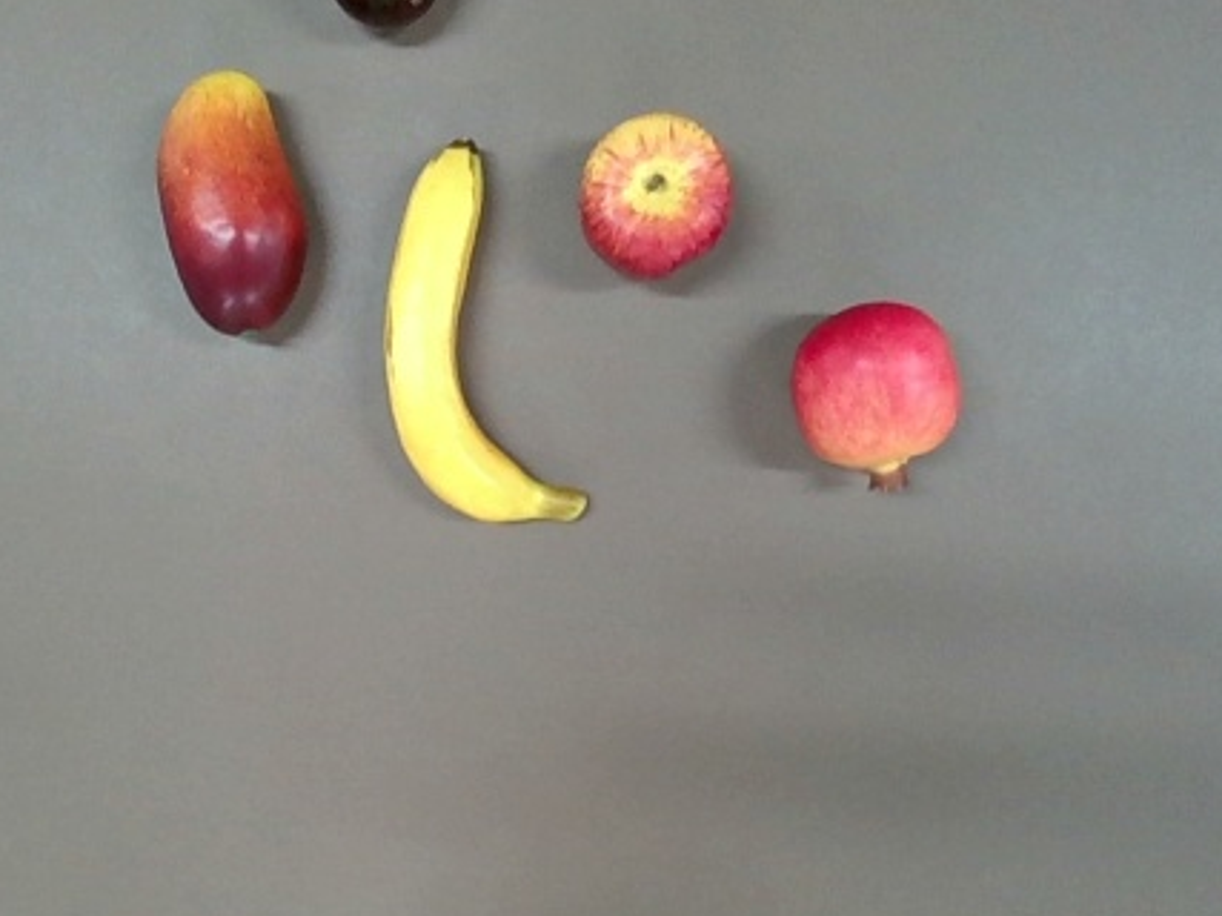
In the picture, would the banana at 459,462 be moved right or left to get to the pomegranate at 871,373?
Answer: Right.
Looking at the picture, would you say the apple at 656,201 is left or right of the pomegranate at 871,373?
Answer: Left.
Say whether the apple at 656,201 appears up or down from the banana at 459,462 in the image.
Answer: Up.
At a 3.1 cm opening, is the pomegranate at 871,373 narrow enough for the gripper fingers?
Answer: No.
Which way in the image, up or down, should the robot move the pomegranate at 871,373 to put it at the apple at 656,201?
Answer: Up.
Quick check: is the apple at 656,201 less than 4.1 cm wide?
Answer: No.
